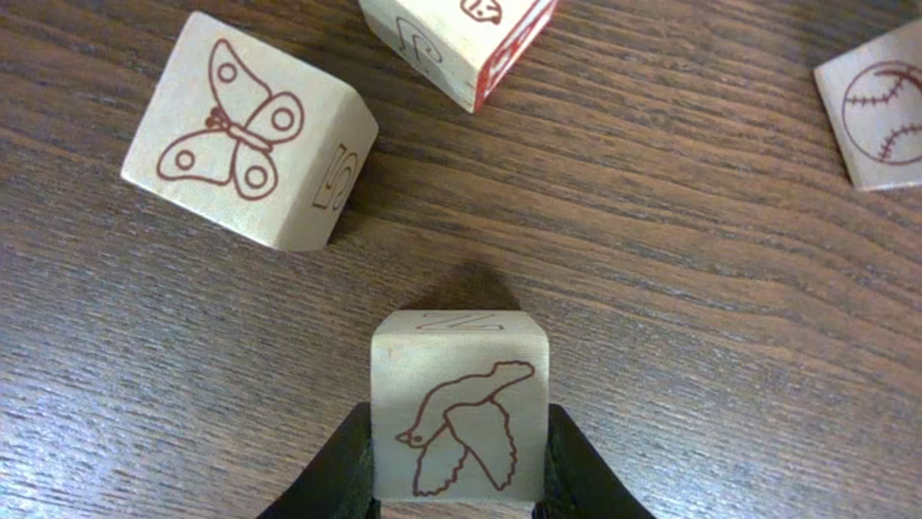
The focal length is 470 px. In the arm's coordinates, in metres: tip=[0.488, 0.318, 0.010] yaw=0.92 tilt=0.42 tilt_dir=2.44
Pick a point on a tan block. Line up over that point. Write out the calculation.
Tan block: pixel (869, 81)
Going straight down, the gripper lands at: (455, 429)
Offset right in the picture: about 0.085 m
Offset up in the picture: about 0.073 m
Picture right, in the arm's axes = (cos(yaw), sin(yaw)) = (cos(0.92), sin(0.92)) = (0.606, 0.796)
Picture up, in the arm's axes = (-sin(yaw), cos(yaw)) = (-0.796, 0.606)
Move = offset right * picture right + offset up * picture up = 0.085 * (0.606, 0.796) + 0.073 * (-0.796, 0.606) = (-0.007, 0.112) m
Goal = tip + move = (0.488, 0.318) + (-0.007, 0.112) = (0.481, 0.430) m
Distance to move = sqrt((-0.007)^2 + 0.112^2) = 0.112 m
Lined up before the move (within 0.02 m)? 0.112 >= 0.02, so no
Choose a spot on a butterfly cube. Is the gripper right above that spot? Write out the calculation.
Butterfly cube: pixel (257, 130)
Going straight down, the gripper lands at: (455, 429)
Offset right in the picture: about -0.034 m
Offset up in the picture: about 0.056 m
Picture right, in the arm's axes = (cos(yaw), sin(yaw)) = (cos(0.92), sin(0.92)) = (0.606, 0.796)
Picture up, in the arm's axes = (-sin(yaw), cos(yaw)) = (-0.796, 0.606)
Move = offset right * picture right + offset up * picture up = -0.034 * (0.606, 0.796) + 0.056 * (-0.796, 0.606) = (-0.065, 0.007) m
Goal = tip + move = (0.488, 0.318) + (-0.065, 0.007) = (0.423, 0.325) m
Distance to move = sqrt((-0.065)^2 + 0.007^2) = 0.065 m
Lined up (within 0.02 m)? 0.065 >= 0.02, so no
